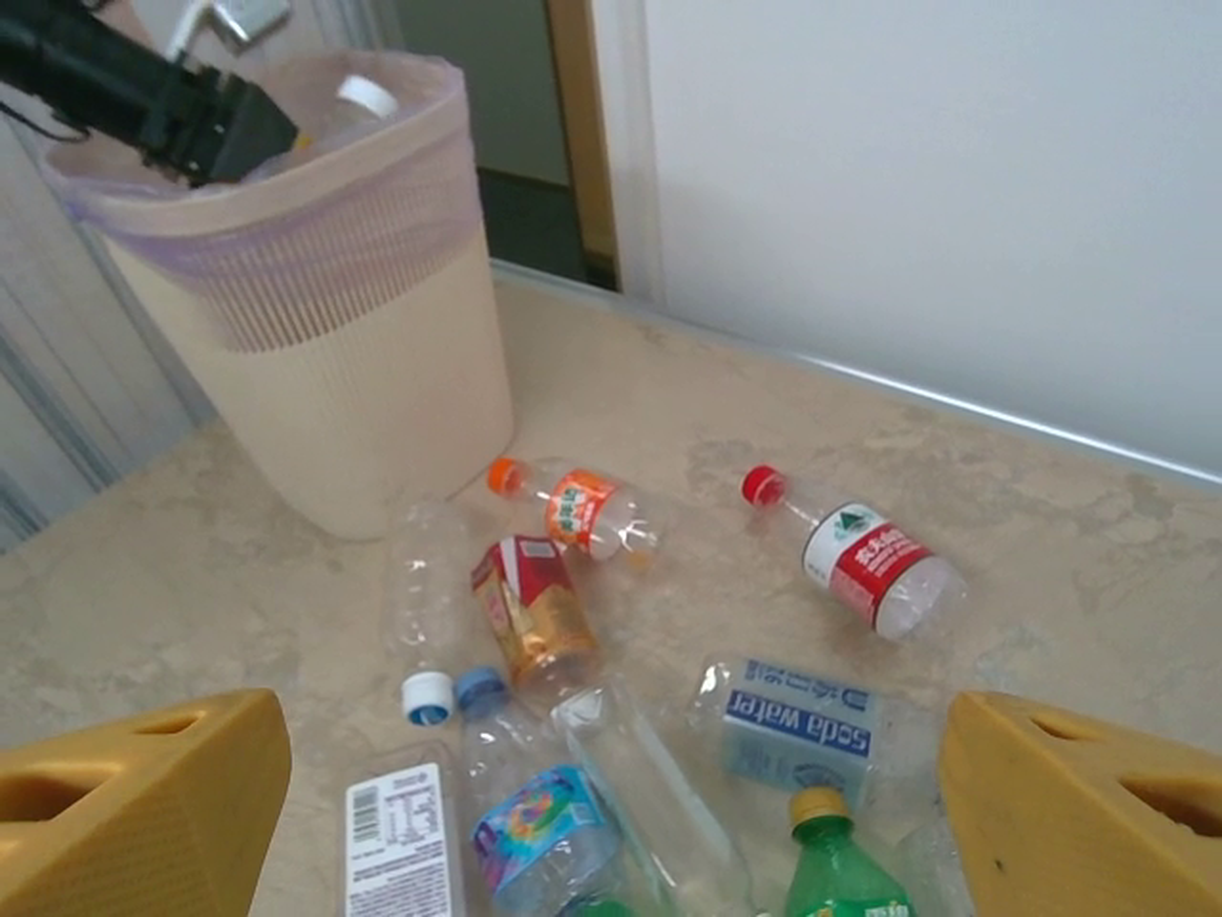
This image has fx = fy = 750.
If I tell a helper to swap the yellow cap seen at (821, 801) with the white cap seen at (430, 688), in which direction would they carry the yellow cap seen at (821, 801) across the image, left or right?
left
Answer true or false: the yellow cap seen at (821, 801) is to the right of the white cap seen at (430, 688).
true
